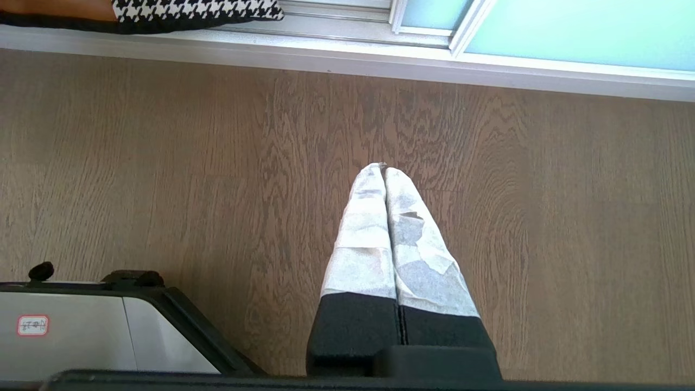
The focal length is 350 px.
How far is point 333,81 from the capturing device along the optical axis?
67.0cm

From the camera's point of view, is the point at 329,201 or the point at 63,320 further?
the point at 329,201

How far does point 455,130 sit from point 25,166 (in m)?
0.802

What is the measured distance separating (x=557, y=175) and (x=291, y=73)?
55.7 centimetres

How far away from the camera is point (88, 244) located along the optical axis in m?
0.619

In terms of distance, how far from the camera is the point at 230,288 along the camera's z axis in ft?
2.065

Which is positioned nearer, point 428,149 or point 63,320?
point 63,320

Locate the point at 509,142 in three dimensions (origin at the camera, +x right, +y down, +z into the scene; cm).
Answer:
(31.0, -10.5, 68.2)

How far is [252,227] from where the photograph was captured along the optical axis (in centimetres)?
64.2

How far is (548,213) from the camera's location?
26.67 inches

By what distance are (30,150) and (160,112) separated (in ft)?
0.798

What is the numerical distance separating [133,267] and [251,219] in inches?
8.91

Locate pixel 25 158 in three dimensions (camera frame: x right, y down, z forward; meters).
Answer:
(-0.595, -0.069, 0.632)

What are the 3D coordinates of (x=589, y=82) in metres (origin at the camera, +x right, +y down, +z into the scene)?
(0.458, -0.218, 0.663)

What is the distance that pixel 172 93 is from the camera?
2.149ft

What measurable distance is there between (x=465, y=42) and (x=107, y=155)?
66.4 cm

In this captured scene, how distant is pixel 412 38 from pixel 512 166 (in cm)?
30.8

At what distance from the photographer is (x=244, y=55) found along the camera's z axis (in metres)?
0.639

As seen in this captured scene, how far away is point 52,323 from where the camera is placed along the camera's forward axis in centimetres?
37.7

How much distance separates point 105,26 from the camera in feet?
1.628
